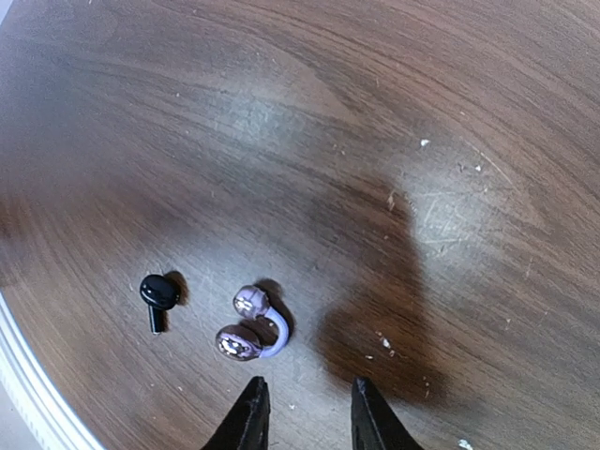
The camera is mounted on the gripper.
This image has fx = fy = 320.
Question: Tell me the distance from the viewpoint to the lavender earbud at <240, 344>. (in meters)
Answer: I'd estimate 0.117 m.

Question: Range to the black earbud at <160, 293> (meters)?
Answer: The black earbud at <160, 293> sits about 0.131 m away.

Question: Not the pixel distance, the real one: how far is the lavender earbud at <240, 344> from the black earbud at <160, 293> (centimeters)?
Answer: About 4.5 cm.

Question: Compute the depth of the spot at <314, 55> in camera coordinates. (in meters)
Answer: Maybe 0.121 m.

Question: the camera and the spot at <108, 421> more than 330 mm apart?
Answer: No.

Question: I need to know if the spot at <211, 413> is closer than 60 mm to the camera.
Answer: No.

